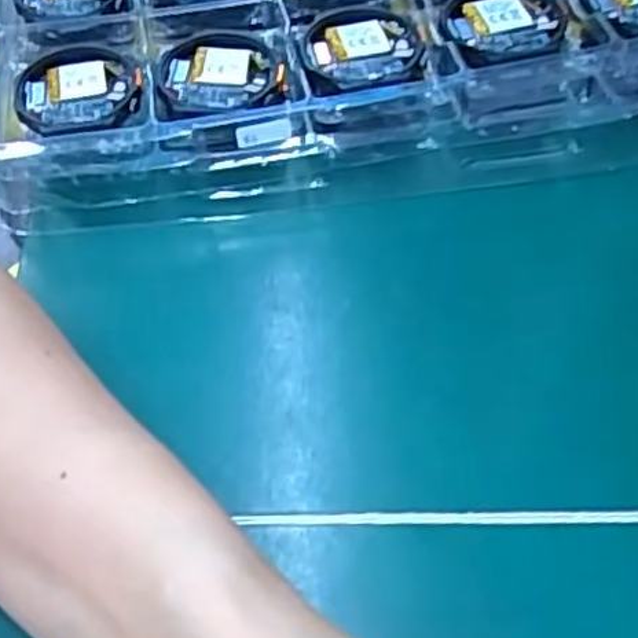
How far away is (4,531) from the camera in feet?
0.71

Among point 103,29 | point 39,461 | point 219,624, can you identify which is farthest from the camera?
point 103,29

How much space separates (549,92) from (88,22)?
0.619ft

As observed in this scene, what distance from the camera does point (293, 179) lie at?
322mm

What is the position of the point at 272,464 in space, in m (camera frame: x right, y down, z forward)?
(-0.015, 0.044, 0.277)

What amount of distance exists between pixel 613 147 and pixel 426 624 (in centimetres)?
19.0

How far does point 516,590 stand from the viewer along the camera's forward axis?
0.26 meters

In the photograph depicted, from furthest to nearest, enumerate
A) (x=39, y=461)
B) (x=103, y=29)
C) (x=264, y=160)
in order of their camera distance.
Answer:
1. (x=103, y=29)
2. (x=264, y=160)
3. (x=39, y=461)

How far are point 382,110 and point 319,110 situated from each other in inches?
0.96

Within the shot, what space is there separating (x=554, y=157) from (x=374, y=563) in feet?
0.55

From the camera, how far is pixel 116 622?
0.20 meters

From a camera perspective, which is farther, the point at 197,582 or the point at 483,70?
the point at 483,70

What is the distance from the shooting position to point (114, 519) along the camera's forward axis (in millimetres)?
203

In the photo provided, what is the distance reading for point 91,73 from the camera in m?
0.33

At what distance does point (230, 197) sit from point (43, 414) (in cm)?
12.7

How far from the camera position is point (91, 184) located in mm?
319

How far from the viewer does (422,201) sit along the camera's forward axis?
0.34 meters

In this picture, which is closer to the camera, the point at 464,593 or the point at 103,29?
the point at 464,593

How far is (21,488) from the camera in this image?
21.5cm

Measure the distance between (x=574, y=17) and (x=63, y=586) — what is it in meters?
0.28

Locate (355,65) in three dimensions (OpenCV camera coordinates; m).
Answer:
(0.014, -0.099, 0.336)

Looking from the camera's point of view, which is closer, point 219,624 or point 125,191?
point 219,624

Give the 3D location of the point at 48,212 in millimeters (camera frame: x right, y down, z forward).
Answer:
(-101, -40, 319)
